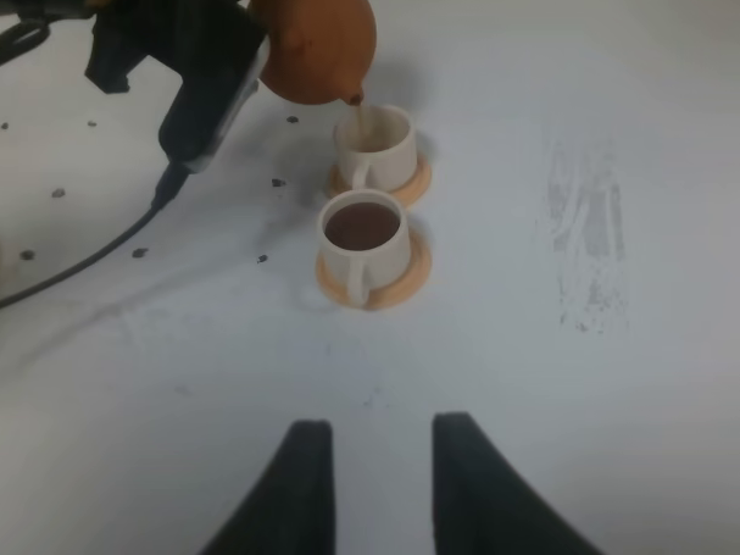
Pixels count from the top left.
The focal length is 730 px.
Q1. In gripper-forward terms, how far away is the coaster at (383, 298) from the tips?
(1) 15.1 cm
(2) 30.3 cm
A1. (2) 30.3 cm

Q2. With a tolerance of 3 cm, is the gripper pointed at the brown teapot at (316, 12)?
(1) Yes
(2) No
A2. (2) No

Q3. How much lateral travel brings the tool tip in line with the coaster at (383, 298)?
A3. Right: 1.8 cm.

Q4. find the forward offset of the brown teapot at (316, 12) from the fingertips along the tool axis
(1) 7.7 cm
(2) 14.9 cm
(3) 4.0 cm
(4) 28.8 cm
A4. (4) 28.8 cm

